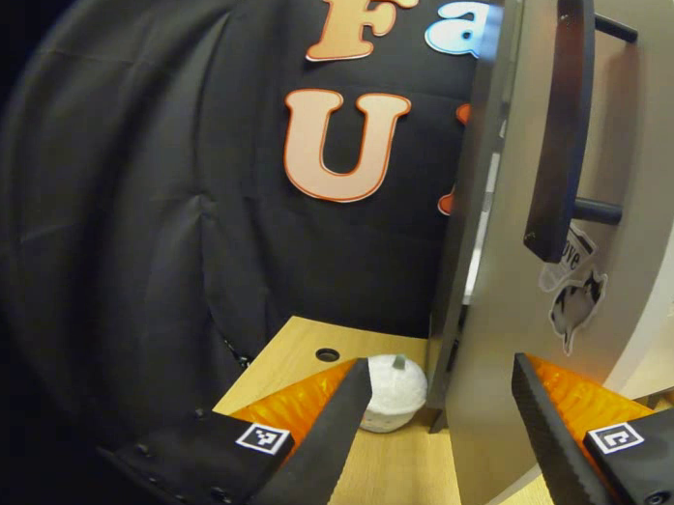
camera-to-spot at pixel (327,312) distance = 93.2 cm
proximity winner the spot at pixel (380,202) vs the spot at pixel (249,331) = the spot at pixel (380,202)
depth to the spot at pixel (343,54) = 67.8 cm
the spot at pixel (615,214) camera distance = 8.6 cm
the spot at pixel (327,312) → the spot at pixel (380,202) length = 41.2 cm
farther of the spot at pixel (395,373) and the spot at pixel (312,27) = the spot at pixel (312,27)
